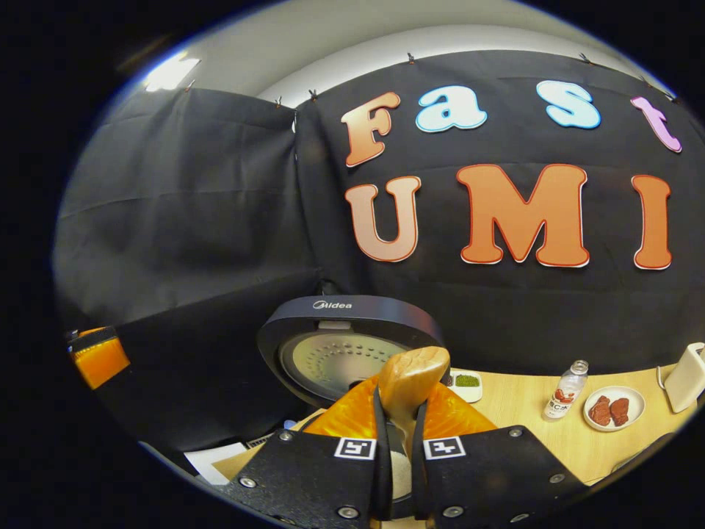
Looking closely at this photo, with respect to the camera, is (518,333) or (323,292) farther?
(323,292)

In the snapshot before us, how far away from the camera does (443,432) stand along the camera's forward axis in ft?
0.215

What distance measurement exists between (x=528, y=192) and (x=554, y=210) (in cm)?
9.0

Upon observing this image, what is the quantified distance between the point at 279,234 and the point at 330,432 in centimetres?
100.9

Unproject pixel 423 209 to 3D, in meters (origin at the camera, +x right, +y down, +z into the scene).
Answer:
(0.217, -0.200, 0.692)

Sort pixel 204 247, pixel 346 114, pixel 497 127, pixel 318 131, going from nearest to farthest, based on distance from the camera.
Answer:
1. pixel 497 127
2. pixel 204 247
3. pixel 346 114
4. pixel 318 131

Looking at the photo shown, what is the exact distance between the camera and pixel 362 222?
89.0cm

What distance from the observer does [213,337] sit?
2.331 feet

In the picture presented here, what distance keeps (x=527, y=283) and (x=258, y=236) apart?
0.969 m

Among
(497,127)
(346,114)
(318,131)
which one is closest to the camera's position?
(497,127)

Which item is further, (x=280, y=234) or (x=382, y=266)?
(x=280, y=234)

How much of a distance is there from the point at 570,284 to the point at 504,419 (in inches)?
17.16

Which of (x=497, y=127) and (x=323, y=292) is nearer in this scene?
(x=497, y=127)

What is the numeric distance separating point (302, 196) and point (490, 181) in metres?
0.814

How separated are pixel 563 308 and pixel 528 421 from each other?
360 mm

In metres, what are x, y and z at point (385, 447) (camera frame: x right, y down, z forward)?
(0.008, 0.077, 0.062)

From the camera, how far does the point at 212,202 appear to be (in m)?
0.721

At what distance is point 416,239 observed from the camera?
739 millimetres

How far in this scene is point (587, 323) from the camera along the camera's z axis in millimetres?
378

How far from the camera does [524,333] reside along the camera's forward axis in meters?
0.516

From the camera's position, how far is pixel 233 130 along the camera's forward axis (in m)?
0.726

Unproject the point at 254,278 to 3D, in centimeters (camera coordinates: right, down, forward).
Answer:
(-39.8, 5.8, 88.8)

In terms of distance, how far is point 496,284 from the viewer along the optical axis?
565 mm
